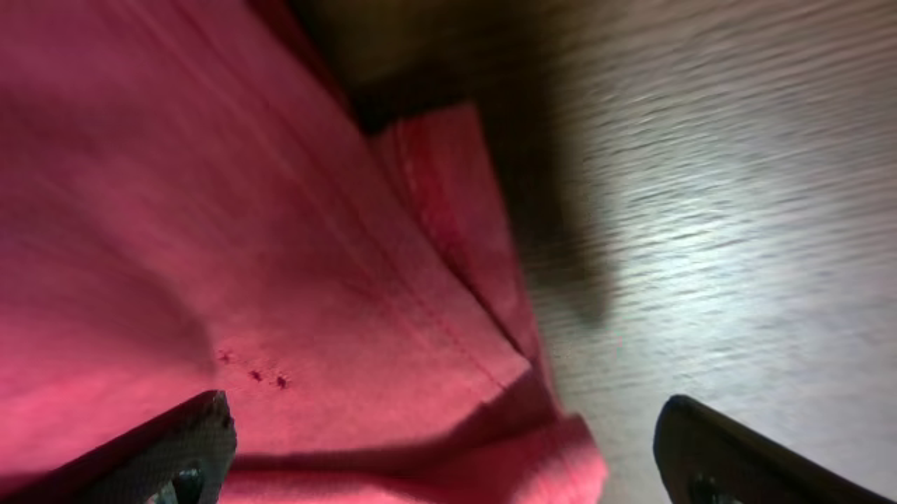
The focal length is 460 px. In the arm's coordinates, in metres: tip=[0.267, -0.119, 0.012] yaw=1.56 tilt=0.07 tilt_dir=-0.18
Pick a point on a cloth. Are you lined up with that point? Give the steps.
Cloth: pixel (257, 254)
Going straight down, the gripper lands at: (444, 379)
Error right in the image ≈ -0.038 m
Error up in the image ≈ 0.032 m
Image right, in the arm's axes = (cos(yaw), sin(yaw)) = (cos(1.56), sin(1.56)) = (0.011, 1.000)
Image up, in the arm's axes = (-sin(yaw), cos(yaw)) = (-1.000, 0.011)
Move = error right · image right + error up · image up = -0.038 · (0.011, 1.000) + 0.032 · (-1.000, 0.011) = (-0.032, -0.038) m
Target = tip + move = (0.267, -0.119) + (-0.032, -0.038) = (0.235, -0.157) m
Distance to move = √((-0.032)² + (-0.038)²) = 0.050 m
Lined up (within 0.02 m)? 0.050 ≥ 0.02, so no
